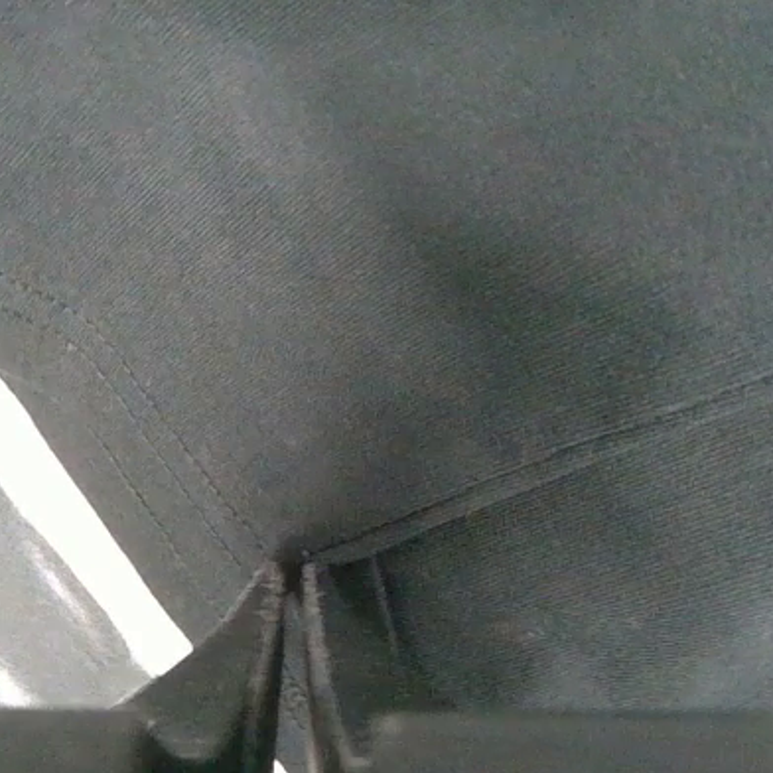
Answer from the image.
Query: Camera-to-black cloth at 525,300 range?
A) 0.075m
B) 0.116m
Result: B
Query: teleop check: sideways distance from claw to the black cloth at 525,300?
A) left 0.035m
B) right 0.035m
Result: B
